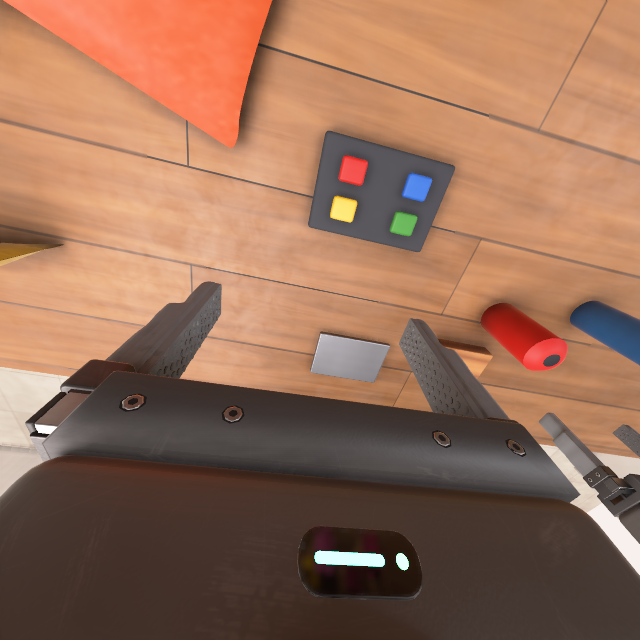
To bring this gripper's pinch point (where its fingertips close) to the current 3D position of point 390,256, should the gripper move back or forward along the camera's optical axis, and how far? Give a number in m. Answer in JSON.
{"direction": "forward", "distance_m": 0.260}

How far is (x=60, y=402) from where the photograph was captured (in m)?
0.061

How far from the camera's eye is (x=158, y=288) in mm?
436

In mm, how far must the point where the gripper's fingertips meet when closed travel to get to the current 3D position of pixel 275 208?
282

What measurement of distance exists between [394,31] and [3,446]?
3209 mm

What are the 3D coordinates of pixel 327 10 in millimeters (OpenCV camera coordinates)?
(8, -336, 276)

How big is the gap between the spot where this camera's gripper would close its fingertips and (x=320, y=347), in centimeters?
34.2

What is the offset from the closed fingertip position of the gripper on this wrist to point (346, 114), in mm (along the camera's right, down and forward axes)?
(35, -257, 168)

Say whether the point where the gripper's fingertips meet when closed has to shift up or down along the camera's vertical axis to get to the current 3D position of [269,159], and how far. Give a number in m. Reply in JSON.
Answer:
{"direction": "up", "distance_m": 0.215}

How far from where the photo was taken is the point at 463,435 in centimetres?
6.5

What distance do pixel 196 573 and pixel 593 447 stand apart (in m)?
1.030

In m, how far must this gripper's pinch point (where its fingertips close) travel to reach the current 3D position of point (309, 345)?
0.352

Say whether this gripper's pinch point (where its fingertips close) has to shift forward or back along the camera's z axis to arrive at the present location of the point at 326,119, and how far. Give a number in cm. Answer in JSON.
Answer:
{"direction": "forward", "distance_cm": 17.1}

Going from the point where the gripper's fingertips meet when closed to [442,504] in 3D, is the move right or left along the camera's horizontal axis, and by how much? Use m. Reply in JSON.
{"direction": "right", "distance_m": 0.025}

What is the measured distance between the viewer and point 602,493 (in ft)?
0.872

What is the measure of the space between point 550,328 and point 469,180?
33.8 cm

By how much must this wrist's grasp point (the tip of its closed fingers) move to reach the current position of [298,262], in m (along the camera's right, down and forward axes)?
(-0.033, -0.092, 0.263)

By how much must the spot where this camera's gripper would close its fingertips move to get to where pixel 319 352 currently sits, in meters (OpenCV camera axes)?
(0.001, 0.066, 0.343)

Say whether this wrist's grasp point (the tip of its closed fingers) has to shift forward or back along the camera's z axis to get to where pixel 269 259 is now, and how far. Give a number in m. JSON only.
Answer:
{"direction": "forward", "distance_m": 0.260}

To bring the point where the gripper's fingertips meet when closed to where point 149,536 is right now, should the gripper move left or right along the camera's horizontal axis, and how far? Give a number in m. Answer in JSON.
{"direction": "left", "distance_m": 0.022}
